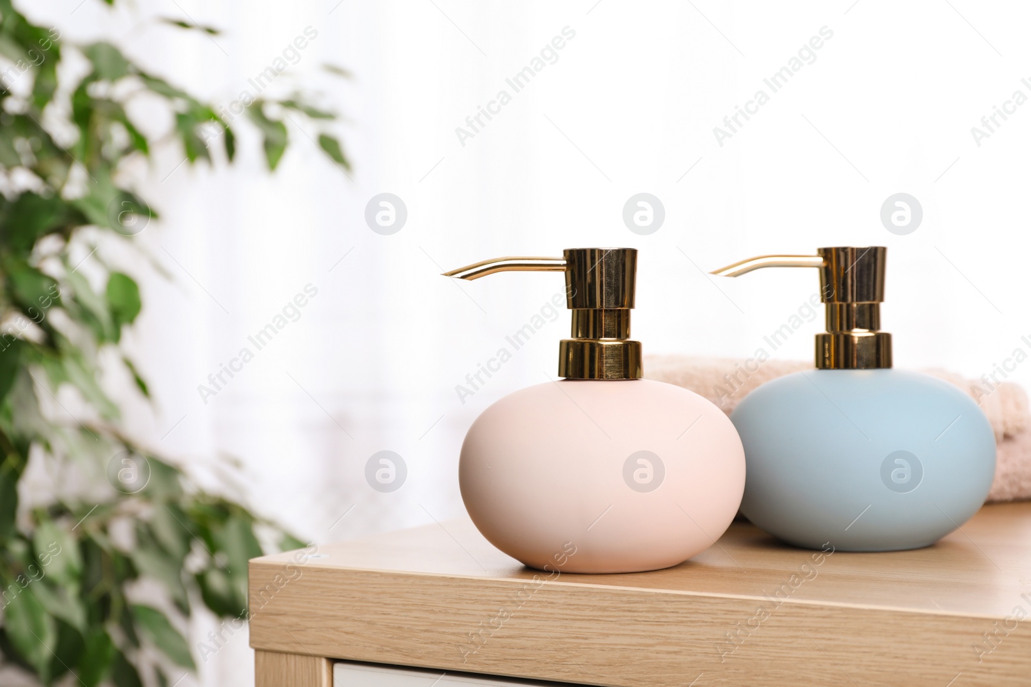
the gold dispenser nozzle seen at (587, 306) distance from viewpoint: 0.589 metres.
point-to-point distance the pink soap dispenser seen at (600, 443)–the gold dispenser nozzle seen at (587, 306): 0.064 metres.
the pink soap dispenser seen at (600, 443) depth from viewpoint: 0.556 metres.
